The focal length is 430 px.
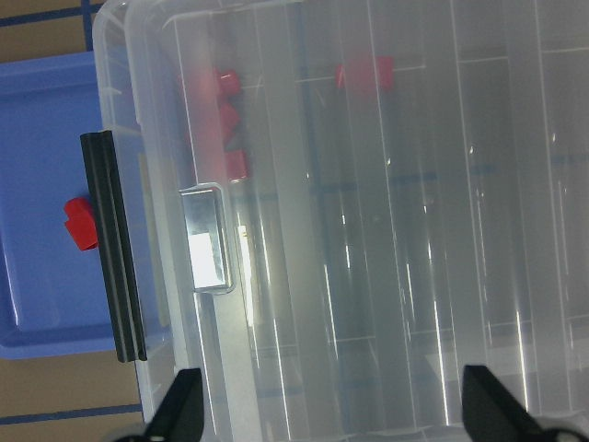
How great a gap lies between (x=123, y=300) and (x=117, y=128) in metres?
0.131

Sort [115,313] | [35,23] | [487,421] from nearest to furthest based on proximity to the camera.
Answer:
[487,421] < [115,313] < [35,23]

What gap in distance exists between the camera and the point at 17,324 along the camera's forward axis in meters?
0.514

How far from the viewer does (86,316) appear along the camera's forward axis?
0.512 metres

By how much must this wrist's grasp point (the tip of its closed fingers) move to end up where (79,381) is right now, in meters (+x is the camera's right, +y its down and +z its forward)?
(-0.277, 0.136, 0.359)

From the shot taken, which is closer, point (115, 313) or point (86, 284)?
point (115, 313)

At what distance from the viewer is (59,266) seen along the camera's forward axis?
50.9 centimetres

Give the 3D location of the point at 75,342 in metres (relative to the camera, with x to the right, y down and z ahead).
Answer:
(-0.257, 0.138, 0.494)

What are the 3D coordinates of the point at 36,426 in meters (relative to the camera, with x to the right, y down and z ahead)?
(-0.323, 0.253, 0.525)

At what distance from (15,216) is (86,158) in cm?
25.9

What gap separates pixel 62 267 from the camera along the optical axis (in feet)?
1.669

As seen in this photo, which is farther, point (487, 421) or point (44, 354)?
point (44, 354)

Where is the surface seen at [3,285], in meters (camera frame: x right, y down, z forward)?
(-0.349, 0.075, 0.506)

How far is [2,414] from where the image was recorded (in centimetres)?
52.5

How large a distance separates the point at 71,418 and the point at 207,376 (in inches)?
11.89

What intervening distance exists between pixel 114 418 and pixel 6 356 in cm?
14.4

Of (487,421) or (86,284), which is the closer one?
(487,421)

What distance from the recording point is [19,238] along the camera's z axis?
0.507 m

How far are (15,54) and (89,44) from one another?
0.089 m

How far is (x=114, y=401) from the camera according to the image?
52.0 centimetres

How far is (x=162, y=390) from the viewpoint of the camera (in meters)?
0.344

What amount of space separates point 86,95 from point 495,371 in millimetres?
495

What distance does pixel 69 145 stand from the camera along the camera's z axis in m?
0.499

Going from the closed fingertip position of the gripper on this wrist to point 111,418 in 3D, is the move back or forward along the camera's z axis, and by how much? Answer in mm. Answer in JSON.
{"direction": "forward", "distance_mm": 362}

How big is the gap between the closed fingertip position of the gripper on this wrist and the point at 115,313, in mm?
225

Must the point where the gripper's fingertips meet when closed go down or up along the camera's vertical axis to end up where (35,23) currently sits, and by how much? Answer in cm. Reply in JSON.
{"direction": "up", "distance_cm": 28.8}

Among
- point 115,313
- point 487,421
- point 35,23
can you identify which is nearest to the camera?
point 487,421
